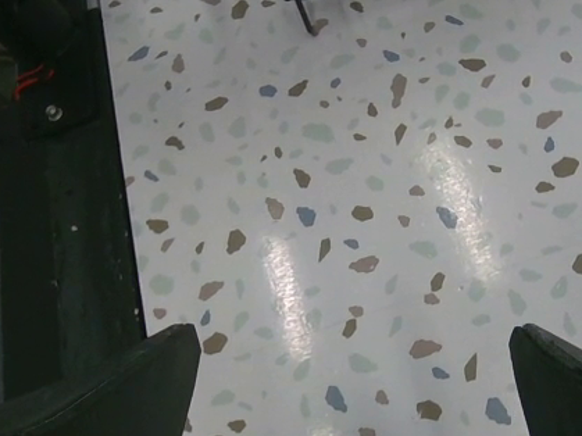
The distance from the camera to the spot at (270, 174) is 43 centimeters.
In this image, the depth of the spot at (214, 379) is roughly 38 centimeters.
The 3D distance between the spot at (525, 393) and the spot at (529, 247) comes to 24 centimeters.
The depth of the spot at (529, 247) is 35 centimeters.
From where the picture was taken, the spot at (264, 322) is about 38 centimeters away.
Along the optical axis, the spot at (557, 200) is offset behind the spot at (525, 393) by 23 centimeters.
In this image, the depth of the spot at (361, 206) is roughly 40 centimeters.
